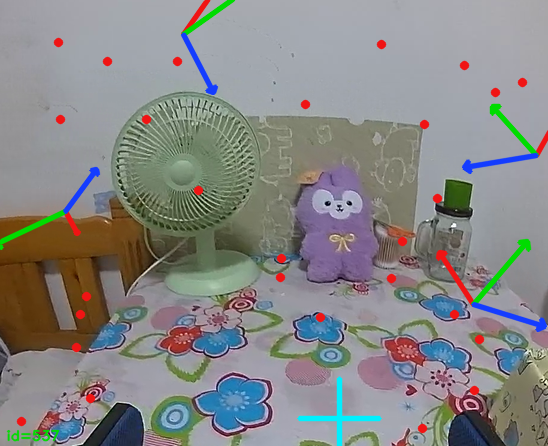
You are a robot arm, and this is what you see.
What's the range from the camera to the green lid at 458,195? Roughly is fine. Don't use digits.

Five hundred ninety-nine millimetres

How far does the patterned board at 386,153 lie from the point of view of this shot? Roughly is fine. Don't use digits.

Seven hundred eighteen millimetres

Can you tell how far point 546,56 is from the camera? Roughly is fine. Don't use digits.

Six hundred thirty-six millimetres

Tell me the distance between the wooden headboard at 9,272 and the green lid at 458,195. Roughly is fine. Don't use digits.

One thousand millimetres

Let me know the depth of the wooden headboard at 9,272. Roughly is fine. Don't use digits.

Seven hundred thirty-nine millimetres

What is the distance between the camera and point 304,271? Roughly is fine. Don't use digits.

Six hundred eighty millimetres

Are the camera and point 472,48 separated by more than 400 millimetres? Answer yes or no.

Yes

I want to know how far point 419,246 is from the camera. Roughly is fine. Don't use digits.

Seven hundred two millimetres

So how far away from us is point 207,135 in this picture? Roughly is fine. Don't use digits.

Four hundred ninety-three millimetres

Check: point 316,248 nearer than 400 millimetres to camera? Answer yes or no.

No

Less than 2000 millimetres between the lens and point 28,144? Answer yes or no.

Yes

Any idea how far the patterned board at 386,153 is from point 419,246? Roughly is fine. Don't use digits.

One hundred ninety-nine millimetres

